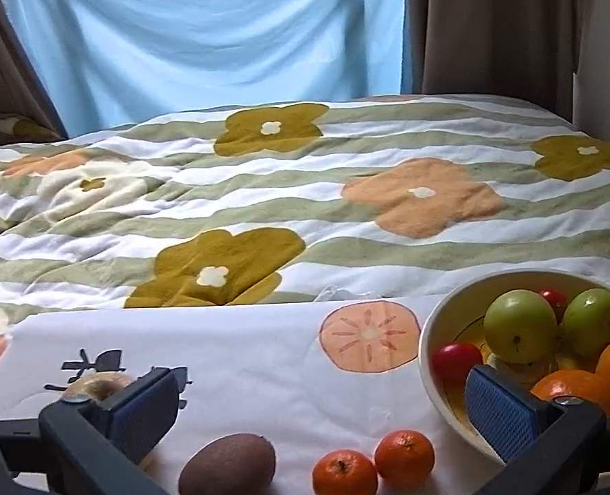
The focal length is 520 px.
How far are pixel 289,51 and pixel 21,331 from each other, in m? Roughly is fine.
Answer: Roughly 1.36m.
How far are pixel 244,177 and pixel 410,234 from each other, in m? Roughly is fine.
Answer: Roughly 0.40m.
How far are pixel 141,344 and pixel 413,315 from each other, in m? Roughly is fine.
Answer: Roughly 0.24m.
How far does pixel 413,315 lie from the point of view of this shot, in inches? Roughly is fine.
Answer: Around 17in.
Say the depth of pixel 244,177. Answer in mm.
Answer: 1084mm from the camera.
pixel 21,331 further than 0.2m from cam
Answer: yes
